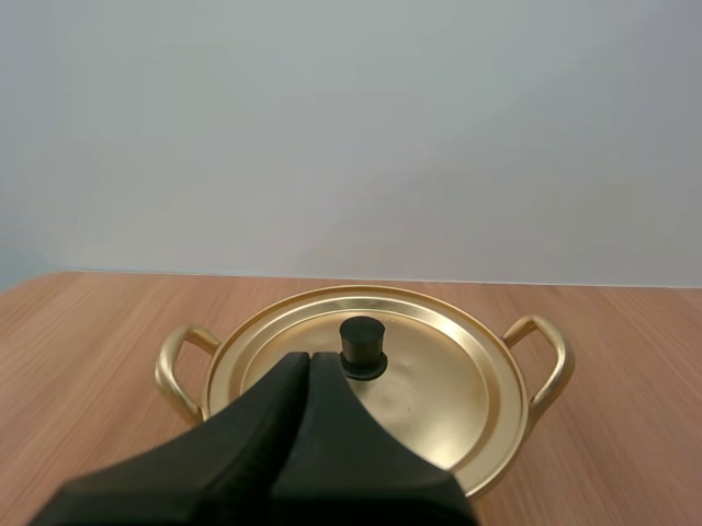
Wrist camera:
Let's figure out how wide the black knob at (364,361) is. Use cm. About 2.0 cm
